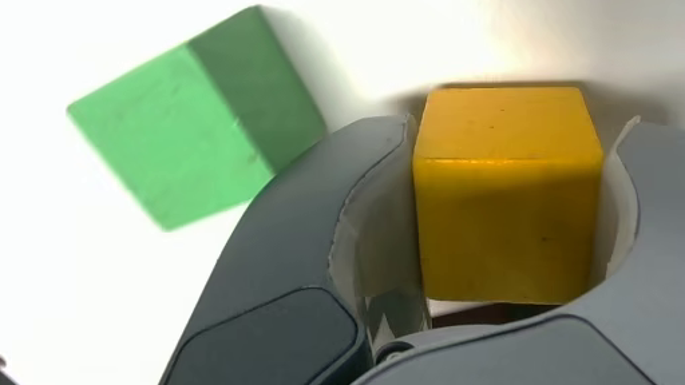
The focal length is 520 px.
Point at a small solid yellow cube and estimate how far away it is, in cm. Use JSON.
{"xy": [510, 189], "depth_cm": 10.8}
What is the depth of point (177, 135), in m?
0.124
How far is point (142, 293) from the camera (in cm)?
21.3
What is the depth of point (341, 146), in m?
0.109
